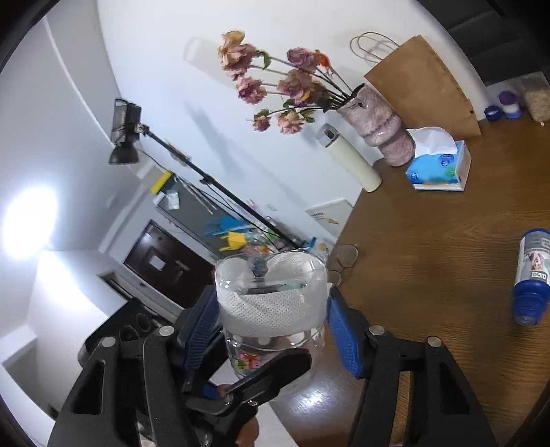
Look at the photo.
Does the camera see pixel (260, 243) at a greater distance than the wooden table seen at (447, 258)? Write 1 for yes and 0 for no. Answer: 1
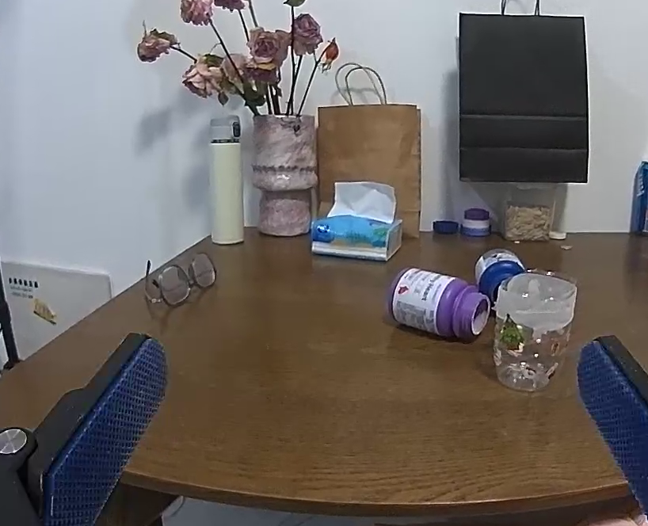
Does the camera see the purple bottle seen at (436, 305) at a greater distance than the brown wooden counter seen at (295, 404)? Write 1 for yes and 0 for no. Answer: 1
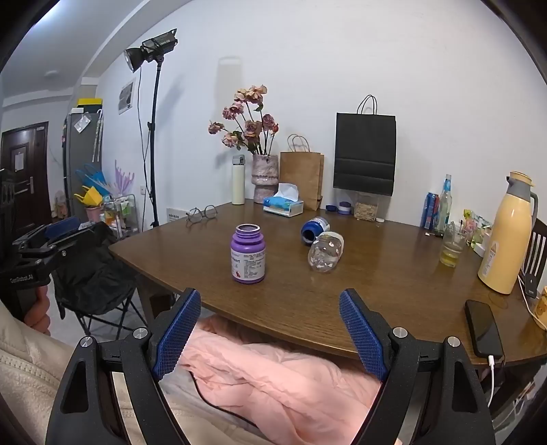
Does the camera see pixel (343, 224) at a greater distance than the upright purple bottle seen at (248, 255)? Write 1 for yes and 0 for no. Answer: 1
